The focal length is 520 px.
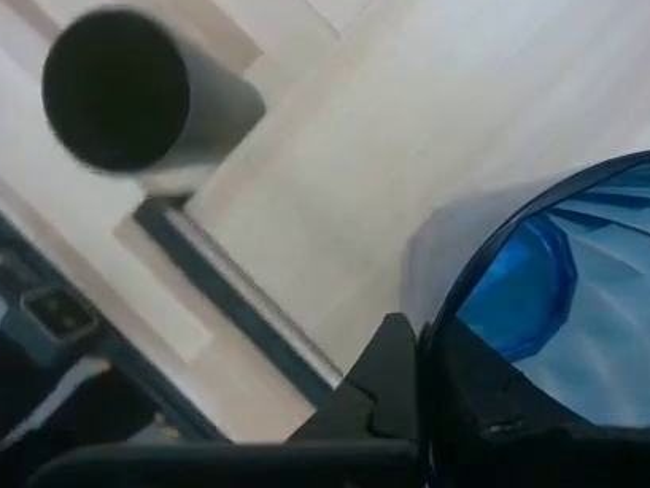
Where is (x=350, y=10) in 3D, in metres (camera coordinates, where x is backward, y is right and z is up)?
(-0.341, 0.017, 0.155)

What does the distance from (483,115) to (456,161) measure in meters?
0.020

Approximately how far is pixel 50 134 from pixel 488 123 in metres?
0.342

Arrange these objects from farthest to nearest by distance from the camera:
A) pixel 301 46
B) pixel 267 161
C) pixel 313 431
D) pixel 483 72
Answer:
pixel 301 46 → pixel 267 161 → pixel 483 72 → pixel 313 431

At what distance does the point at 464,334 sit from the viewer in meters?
0.090

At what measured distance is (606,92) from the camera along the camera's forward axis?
0.185 meters

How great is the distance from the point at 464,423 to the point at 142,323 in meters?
0.378

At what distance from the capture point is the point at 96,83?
0.245 meters

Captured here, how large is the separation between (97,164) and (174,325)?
18.3 cm

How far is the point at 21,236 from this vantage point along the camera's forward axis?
41.9cm

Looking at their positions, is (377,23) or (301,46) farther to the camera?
(301,46)

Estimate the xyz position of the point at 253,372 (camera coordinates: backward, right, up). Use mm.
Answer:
(-392, -53, -97)

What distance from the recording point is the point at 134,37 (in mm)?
238

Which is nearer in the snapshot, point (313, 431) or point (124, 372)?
point (313, 431)

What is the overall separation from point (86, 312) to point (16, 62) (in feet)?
0.636

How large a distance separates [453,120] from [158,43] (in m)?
0.137

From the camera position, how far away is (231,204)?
22.1cm

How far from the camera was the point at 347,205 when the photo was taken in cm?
21.1

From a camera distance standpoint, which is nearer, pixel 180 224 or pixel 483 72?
pixel 483 72

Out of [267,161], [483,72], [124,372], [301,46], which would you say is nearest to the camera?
[483,72]

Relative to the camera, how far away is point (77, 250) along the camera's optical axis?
0.411m

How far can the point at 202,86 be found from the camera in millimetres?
251

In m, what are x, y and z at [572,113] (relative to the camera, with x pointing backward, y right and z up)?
(-0.188, 0.093, 0.049)
